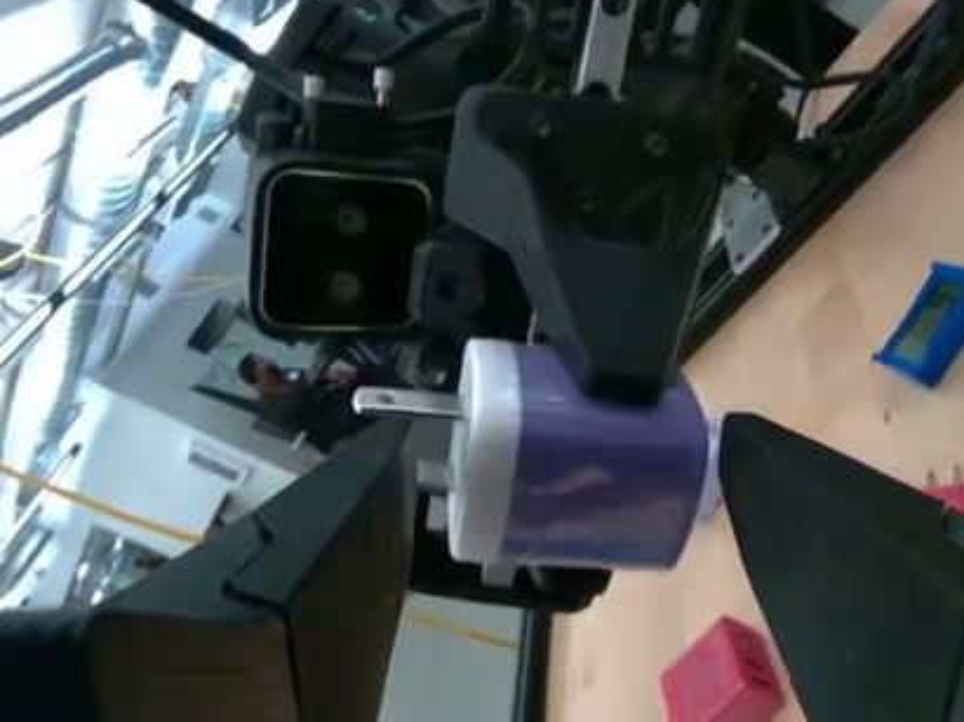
Q: wrist cam says up or down from the gripper axis for the pink-red plug block at (720, 685)? Answer in JSON.
A: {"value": "down"}
Q: Which way should I jog the tool to line it up with the pink-red plug block at (720, 685), left or right? Answer in JSON.
A: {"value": "right"}
Q: Is the pink-red plug block at (720, 685) beyond where the jaws end up after a 10 centimeters advance along their pointing direction? Answer in JSON.
A: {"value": true}
